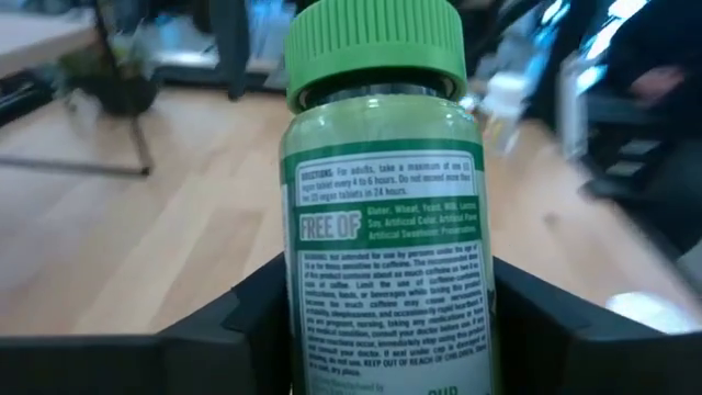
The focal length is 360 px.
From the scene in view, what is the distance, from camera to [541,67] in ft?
1.734

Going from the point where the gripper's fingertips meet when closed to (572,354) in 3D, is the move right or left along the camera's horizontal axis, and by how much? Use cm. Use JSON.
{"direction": "right", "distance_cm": 2.6}

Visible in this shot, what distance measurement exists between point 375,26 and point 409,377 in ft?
0.220

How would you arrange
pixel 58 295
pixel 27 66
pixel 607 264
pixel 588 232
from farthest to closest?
pixel 588 232 → pixel 607 264 → pixel 58 295 → pixel 27 66

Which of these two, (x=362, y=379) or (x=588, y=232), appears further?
(x=588, y=232)

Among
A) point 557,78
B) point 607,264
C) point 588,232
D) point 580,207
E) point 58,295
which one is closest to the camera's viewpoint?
point 58,295

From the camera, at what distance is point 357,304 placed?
0.212 feet

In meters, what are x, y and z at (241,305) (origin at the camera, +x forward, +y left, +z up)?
(0.068, 0.022, -0.020)

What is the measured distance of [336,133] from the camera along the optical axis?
69mm

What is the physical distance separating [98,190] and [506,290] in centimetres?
39.0

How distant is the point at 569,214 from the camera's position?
0.374m

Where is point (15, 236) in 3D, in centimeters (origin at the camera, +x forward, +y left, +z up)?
(28.8, 27.7, -2.9)

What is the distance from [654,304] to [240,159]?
382 mm

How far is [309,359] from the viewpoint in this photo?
2.76 inches

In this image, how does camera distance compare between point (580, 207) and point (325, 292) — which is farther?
point (580, 207)

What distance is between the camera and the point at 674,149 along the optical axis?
56.8 centimetres

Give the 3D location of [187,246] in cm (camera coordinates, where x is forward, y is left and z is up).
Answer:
(29.5, 13.9, -3.8)

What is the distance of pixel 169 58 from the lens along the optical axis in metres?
0.645

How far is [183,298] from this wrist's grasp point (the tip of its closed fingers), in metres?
0.201

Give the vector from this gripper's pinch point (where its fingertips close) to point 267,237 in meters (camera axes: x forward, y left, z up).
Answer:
(0.201, 0.086, -0.013)

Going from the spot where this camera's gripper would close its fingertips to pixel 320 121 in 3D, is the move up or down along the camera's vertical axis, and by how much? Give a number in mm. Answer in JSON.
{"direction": "up", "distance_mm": 35}

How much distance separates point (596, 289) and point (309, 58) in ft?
1.044

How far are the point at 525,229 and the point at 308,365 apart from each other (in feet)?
1.082

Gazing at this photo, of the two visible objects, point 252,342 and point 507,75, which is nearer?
point 252,342

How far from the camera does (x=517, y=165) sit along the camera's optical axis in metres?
0.453

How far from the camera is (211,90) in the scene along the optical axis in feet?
1.870

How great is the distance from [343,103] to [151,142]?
0.432 metres
